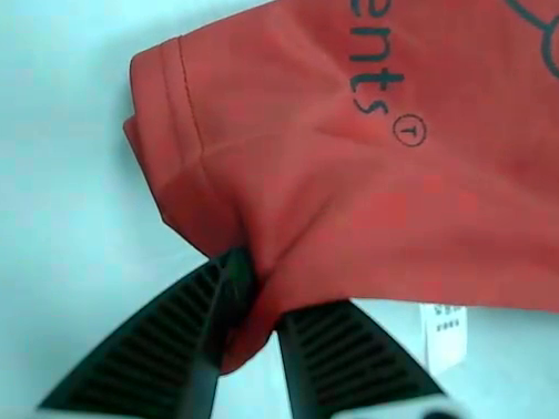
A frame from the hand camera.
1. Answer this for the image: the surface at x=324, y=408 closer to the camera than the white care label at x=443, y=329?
Yes.
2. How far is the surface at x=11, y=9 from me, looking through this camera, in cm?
Approximately 16 centimetres.
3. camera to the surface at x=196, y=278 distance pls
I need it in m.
Approximately 0.12 metres.
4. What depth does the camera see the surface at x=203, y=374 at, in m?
Approximately 0.10 metres.
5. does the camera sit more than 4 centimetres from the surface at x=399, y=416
Yes.
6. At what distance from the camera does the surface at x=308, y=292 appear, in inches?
Approximately 5 inches.
